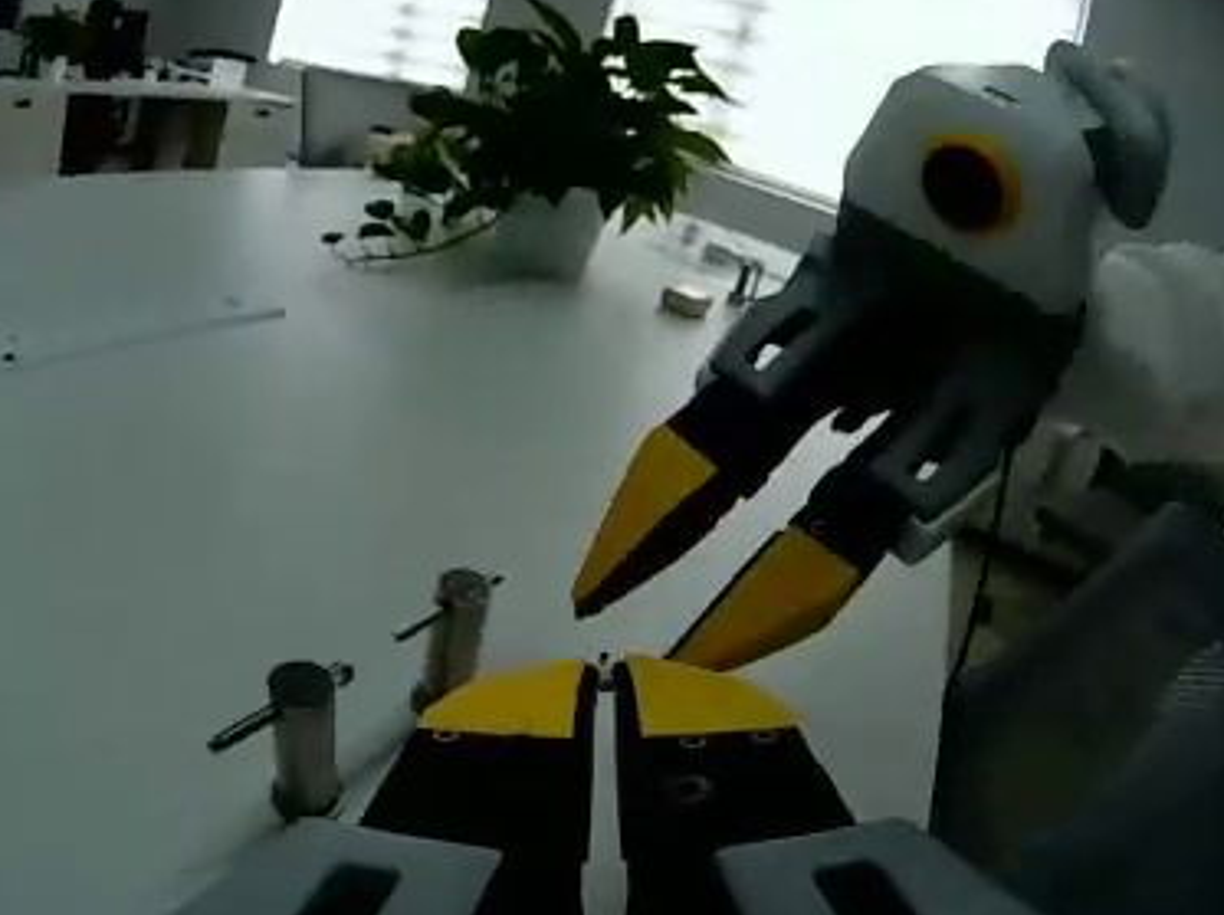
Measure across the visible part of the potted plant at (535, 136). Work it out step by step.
Physical span ≈ 37.8 cm
Opposite edges: (426, 125), (726, 156)
Span in the image = √((726 − 426)² + (156 − 125)²) = 302 px
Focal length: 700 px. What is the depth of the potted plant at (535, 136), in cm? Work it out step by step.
Depth = focal length × physical span / span in the image = 700 × 37.8 / 302 = 87.6 cm
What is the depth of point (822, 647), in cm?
33.6
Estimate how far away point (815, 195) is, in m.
2.33
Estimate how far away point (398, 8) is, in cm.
315.1
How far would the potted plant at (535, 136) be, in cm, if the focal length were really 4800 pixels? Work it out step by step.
Depth = focal length × physical span / span in the image = 4800 × 37.8 / 302 = 600.8 cm
